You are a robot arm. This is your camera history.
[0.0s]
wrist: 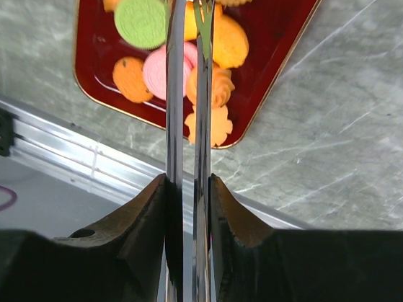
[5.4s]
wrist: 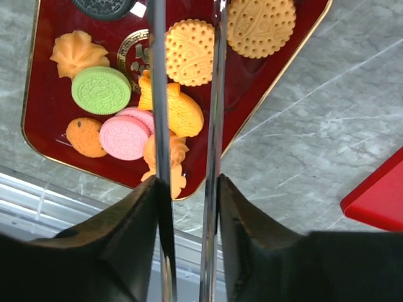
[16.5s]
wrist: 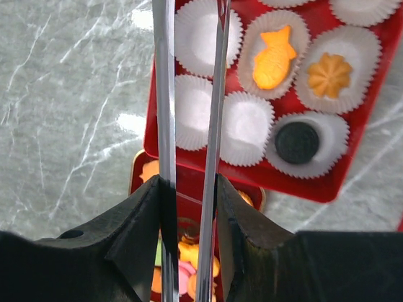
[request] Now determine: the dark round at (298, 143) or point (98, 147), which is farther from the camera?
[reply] point (98, 147)
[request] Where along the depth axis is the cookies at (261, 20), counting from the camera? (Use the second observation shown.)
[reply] 186 mm
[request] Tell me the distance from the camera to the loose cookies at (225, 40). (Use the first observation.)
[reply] 210 mm
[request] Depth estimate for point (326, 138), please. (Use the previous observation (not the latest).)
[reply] 262 mm
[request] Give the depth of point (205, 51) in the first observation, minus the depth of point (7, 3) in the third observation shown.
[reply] -207 mm
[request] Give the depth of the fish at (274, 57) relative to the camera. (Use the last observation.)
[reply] 280 mm
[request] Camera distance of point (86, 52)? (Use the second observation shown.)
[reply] 207 mm
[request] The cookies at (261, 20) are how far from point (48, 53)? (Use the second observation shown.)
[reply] 158 mm
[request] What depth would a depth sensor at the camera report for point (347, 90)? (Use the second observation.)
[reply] 231 mm
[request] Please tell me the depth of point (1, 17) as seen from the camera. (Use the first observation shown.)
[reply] 256 mm
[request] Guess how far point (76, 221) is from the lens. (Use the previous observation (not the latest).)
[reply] 349 mm
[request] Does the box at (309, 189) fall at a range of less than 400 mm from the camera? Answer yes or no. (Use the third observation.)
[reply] yes
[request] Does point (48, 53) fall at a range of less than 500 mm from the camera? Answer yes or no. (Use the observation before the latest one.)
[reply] yes
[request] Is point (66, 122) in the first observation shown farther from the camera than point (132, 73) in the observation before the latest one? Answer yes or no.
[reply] yes
